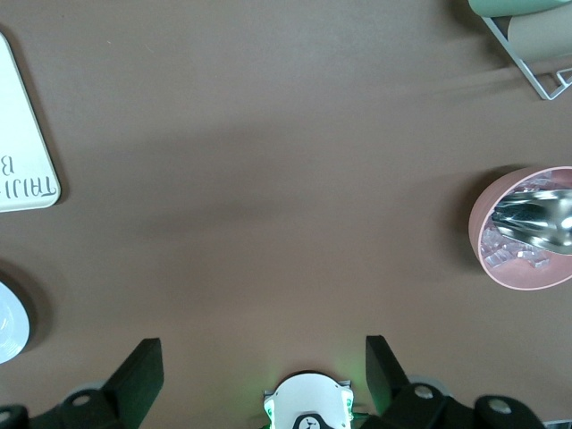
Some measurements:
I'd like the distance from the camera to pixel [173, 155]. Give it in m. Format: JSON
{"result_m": 0.539}
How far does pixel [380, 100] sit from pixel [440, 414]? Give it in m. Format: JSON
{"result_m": 0.489}
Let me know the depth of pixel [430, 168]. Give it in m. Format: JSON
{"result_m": 0.557}
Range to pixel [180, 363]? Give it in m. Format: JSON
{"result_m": 0.689}
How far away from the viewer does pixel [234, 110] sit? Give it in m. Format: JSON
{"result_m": 0.517}
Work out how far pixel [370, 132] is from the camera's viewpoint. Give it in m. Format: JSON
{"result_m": 0.534}
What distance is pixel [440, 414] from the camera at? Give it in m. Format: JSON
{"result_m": 0.096}
